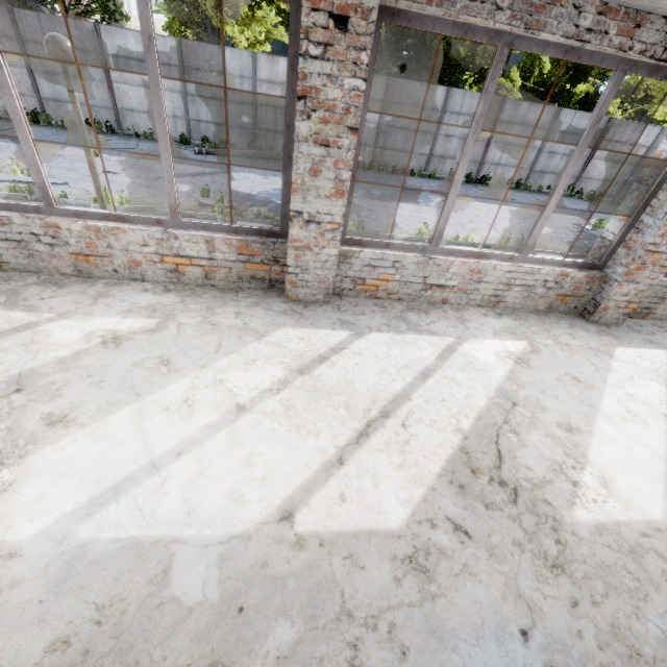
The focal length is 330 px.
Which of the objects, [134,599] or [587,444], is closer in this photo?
[134,599]

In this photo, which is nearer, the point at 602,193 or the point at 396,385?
the point at 396,385

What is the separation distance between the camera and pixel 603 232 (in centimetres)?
482

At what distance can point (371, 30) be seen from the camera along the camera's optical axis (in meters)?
2.74

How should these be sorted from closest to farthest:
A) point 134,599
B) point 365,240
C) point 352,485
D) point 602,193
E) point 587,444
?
point 134,599 < point 352,485 < point 587,444 < point 365,240 < point 602,193

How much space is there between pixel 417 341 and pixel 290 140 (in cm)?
262

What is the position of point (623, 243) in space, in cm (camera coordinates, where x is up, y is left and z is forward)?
(123, -395, 454)

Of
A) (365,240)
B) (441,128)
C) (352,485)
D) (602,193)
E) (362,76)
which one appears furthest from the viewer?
(602,193)

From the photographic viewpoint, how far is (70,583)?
1842 millimetres

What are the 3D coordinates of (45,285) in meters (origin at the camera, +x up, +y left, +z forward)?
(0.56, 3.34, 3.87)

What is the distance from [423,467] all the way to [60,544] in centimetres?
246

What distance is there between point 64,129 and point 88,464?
18229 millimetres

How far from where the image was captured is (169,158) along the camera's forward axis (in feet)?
11.4

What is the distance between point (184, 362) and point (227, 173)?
1162 cm

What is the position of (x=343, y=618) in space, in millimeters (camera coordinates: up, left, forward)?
(-1613, -56, 1888)

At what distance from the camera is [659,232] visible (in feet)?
13.6

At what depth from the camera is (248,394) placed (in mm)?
3039

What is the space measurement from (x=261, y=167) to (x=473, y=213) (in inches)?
351

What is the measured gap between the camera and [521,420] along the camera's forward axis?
3.26 m

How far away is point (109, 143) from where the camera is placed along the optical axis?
1363 cm

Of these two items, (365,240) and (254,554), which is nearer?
(254,554)

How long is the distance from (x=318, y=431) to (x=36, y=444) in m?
2.06

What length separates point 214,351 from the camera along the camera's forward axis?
134 inches
